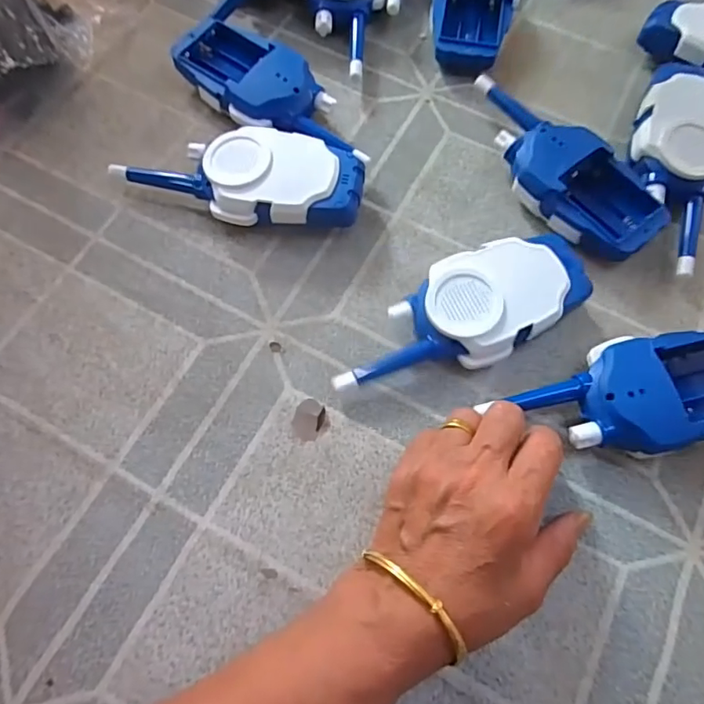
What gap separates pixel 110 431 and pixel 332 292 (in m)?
0.16

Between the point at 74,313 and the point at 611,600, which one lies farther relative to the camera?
the point at 74,313

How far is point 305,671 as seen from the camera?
0.717ft

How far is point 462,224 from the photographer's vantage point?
361 millimetres

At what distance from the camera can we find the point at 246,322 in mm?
328

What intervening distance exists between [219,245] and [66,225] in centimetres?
10.2

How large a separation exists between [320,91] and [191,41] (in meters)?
0.10

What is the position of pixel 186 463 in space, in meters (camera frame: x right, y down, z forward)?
(-0.094, 0.064, 0.295)

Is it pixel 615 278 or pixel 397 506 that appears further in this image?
pixel 615 278

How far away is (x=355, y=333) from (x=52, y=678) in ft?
0.78

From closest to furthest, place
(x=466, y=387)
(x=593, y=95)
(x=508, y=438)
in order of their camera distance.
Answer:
(x=508, y=438), (x=466, y=387), (x=593, y=95)

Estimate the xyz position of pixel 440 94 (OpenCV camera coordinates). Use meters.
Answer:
(0.068, -0.197, 0.397)

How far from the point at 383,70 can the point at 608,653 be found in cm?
41.3

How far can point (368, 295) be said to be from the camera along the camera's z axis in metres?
0.34

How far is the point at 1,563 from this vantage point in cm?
26.9

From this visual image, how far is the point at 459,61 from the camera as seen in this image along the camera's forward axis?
40.4 centimetres

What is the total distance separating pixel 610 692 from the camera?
0.844 ft

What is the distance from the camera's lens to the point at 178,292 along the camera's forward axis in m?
0.33

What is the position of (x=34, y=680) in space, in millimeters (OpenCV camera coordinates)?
(-152, 157, 248)

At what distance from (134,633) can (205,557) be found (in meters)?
0.05

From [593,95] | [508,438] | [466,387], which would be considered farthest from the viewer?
[593,95]

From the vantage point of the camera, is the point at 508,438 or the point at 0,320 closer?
the point at 508,438

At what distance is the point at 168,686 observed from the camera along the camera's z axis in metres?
0.25
